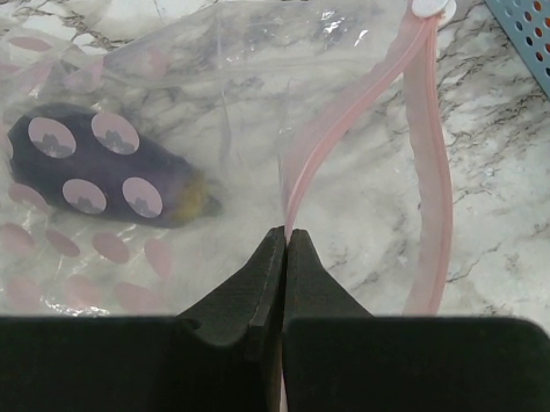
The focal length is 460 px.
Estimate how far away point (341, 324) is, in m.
0.03
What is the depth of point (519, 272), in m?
0.36
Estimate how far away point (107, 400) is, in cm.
2.9
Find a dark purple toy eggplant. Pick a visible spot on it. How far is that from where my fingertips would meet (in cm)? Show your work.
Where the fingertips would meet: pixel (289, 239), depth ≈ 14.9 cm
Dark purple toy eggplant: pixel (109, 171), depth ≈ 35.0 cm
Ahead = object depth - fingertip depth = 35.0 - 14.9 = 20.1 cm
Right of the fingertips ≈ -14.8 cm
Down from the fingertips ≈ -2.7 cm
Distance = √(ahead² + right² + down²) = √(20.1² + (-14.8)² + (-2.7)²) = 25.1 cm
